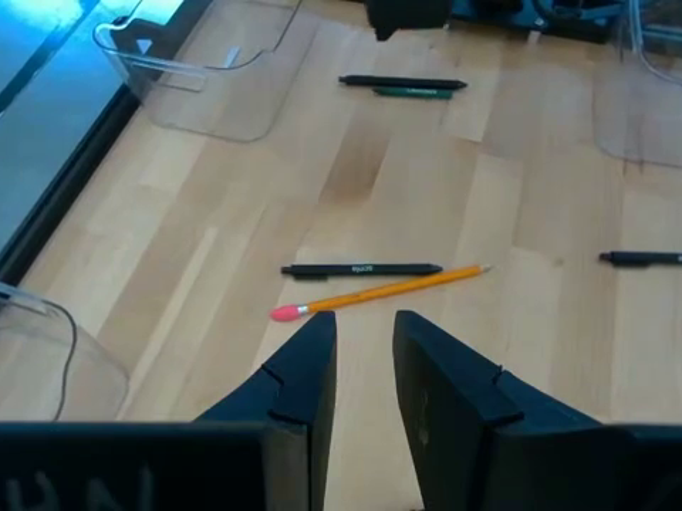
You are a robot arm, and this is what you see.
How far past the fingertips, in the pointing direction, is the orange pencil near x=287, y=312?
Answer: about 26.5 cm
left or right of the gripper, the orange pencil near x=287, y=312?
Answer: left
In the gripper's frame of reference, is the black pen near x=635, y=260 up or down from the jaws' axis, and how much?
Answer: 8.4 cm down
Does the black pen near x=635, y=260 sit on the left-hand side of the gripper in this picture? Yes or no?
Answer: no
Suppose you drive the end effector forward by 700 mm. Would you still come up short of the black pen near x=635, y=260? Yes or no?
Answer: no
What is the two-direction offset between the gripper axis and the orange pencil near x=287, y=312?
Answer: 4.1 cm to the left, 12.5 cm down
